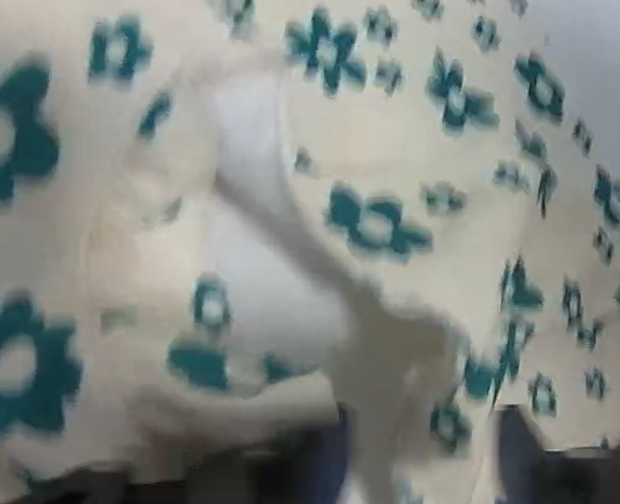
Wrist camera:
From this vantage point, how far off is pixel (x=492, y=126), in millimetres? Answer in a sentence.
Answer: In this image, the depth of pixel (x=492, y=126) is roughly 252 mm.
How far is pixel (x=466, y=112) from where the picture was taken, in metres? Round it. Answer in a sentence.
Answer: The distance between the lens and pixel (x=466, y=112) is 0.25 m.
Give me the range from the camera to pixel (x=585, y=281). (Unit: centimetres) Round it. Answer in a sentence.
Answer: Pixel (x=585, y=281) is at a depth of 25 cm.
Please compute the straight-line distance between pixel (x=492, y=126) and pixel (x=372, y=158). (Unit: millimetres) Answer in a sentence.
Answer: From pixel (x=492, y=126) to pixel (x=372, y=158) it is 63 mm.
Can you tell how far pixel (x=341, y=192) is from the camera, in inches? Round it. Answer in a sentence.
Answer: In this image, the depth of pixel (x=341, y=192) is roughly 8 in.
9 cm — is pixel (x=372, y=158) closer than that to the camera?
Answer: no
